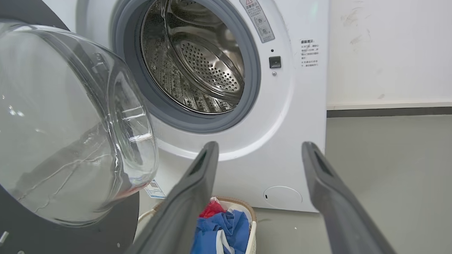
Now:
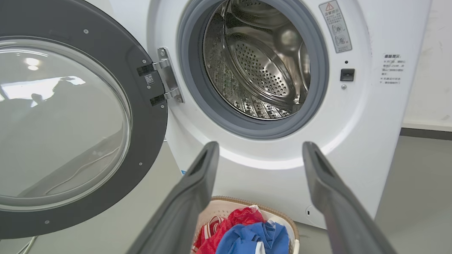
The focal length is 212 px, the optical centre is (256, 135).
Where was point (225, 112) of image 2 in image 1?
[175, 112]
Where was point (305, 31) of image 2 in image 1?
[232, 24]
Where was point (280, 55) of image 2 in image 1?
[226, 51]
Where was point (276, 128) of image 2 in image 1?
[223, 120]
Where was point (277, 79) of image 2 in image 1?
[226, 75]
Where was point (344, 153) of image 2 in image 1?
[282, 137]
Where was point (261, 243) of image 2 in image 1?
[221, 231]
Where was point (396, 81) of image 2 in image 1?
[314, 63]
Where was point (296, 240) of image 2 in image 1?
[254, 222]
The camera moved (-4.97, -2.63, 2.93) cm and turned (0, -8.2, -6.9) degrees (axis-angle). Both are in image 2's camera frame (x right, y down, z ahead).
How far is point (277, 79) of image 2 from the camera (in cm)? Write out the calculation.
Same point in image 1: (226, 75)
Lens distortion: small
Corrected for the turn = (226, 75) rotated by (0, 8.2, 6.9) degrees = (264, 74)
Parallax in x = 264 - 277 = -13 px
Pixels from centre = 264 - 256 = 8 px
Depth = (focal length * move right - pixels from centre * move ahead) / parallax = (212 * (-4.97) - 8 * 2.93) / (-13) = (-1053.64 - 23.44) / (-13) = -1077.08 / (-13) = 82.9 cm
